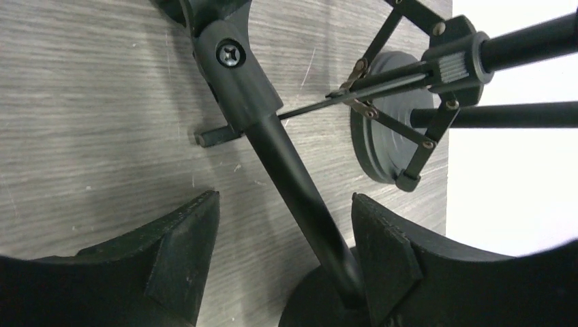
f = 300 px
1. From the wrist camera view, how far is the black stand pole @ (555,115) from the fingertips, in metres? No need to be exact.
0.17 m
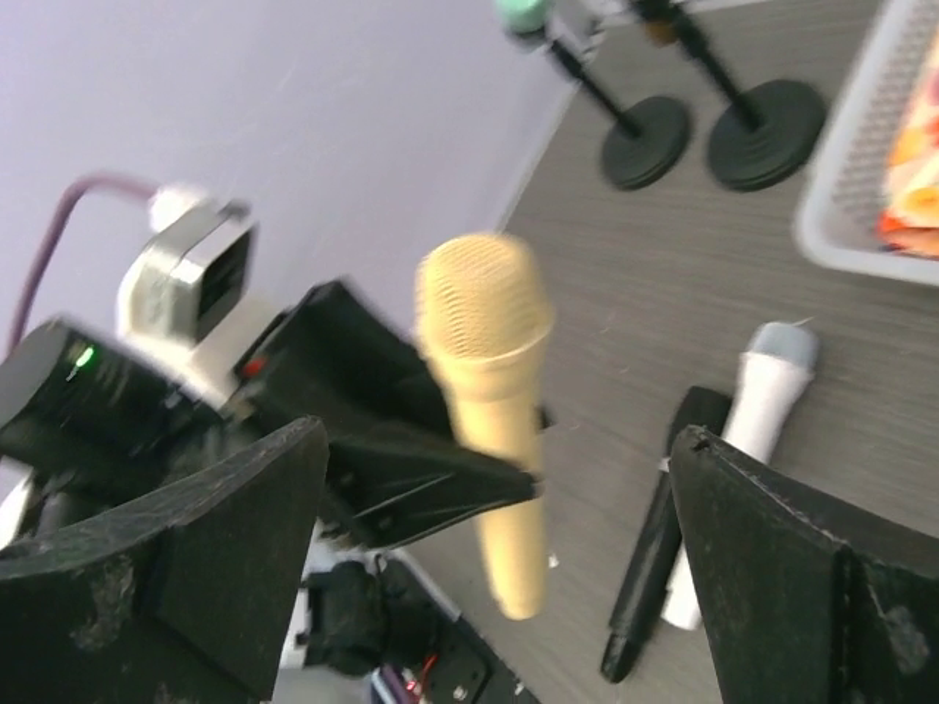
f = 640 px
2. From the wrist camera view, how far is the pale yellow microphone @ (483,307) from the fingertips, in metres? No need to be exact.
0.08 m
